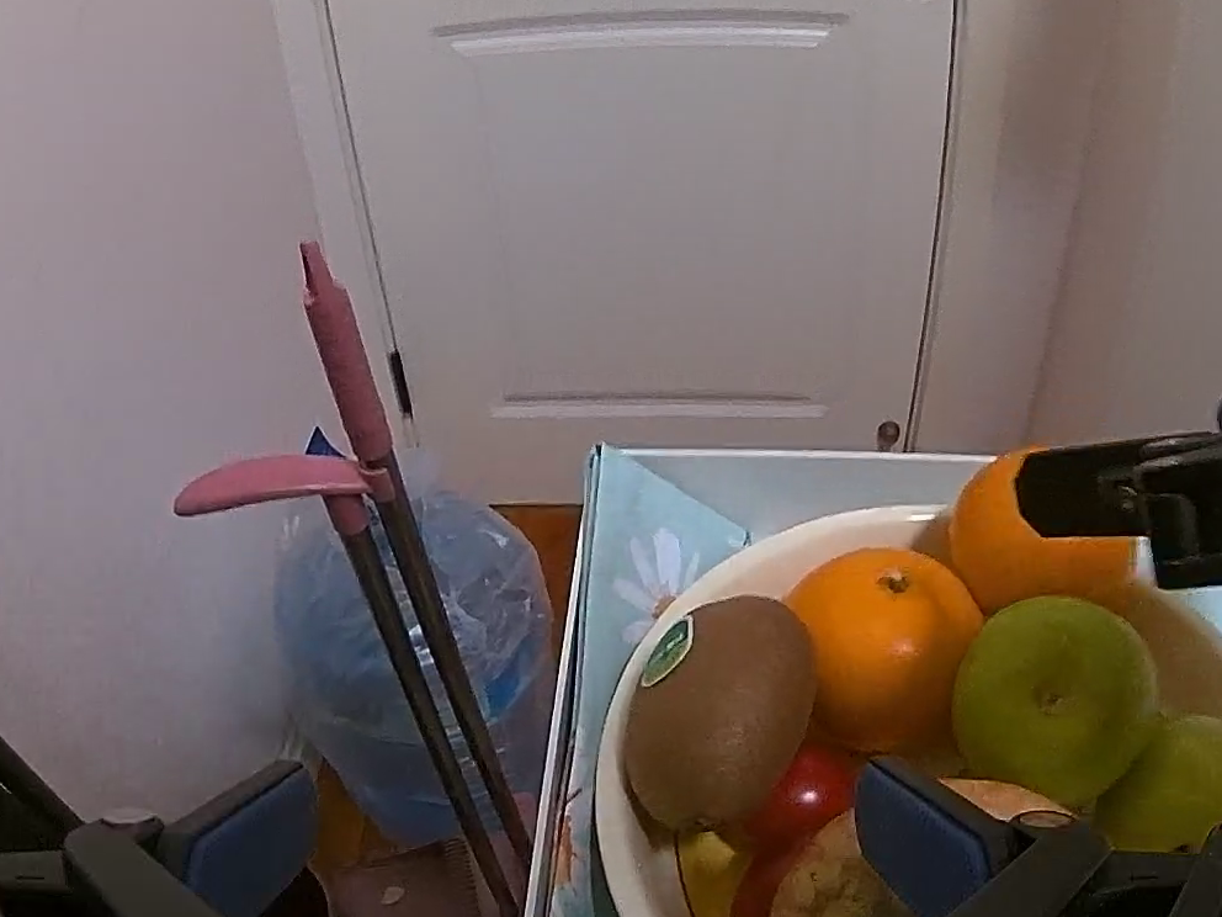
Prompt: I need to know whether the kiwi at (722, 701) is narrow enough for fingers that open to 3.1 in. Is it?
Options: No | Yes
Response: Yes

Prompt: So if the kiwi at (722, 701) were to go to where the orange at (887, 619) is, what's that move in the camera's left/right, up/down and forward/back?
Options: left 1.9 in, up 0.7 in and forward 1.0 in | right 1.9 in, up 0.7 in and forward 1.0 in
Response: right 1.9 in, up 0.7 in and forward 1.0 in

